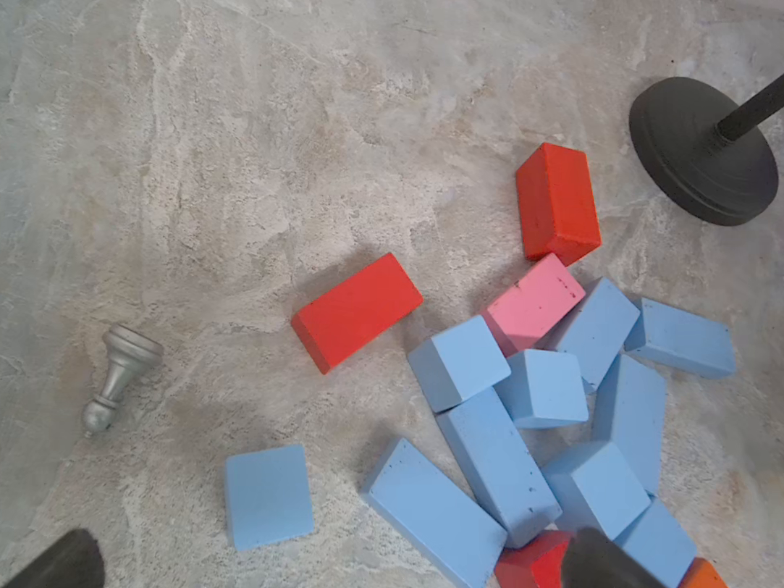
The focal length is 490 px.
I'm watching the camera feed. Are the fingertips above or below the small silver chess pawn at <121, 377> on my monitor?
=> below
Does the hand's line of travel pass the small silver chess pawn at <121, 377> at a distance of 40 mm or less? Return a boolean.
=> false
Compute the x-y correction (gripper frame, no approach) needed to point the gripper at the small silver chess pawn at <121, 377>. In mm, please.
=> 84 mm left / 35 mm down
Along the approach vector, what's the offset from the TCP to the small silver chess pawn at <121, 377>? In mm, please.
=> ~92 mm
